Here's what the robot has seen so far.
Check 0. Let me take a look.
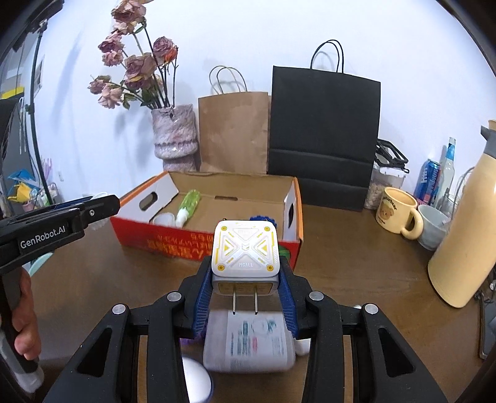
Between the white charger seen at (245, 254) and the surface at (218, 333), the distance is 9.9 centimeters.
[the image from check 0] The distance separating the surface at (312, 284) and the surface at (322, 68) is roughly 49.7 centimeters.
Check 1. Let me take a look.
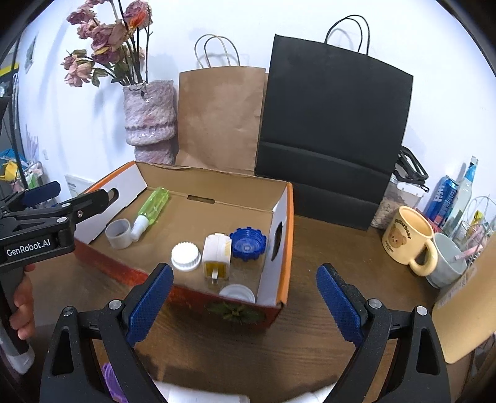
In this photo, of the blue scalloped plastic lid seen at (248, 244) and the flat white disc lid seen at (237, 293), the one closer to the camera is the flat white disc lid.
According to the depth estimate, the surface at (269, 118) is 28.2 centimeters from the camera.
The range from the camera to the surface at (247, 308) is 14.2 centimeters.
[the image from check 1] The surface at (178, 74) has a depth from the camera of 35.8 centimeters.
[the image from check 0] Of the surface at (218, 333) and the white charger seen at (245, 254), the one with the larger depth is the surface at (218, 333).
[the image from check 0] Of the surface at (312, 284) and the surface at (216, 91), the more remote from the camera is the surface at (216, 91).
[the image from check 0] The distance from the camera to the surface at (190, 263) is 28.0 centimeters.
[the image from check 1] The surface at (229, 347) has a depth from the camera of 15.7 centimeters.
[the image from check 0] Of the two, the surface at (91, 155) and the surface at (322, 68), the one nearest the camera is the surface at (322, 68).
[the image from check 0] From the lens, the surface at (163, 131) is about 43.3 centimeters away.
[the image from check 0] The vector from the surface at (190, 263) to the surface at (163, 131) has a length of 35.0 centimeters.
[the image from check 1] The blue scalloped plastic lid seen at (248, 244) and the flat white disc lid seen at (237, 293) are 7.4 centimeters apart.
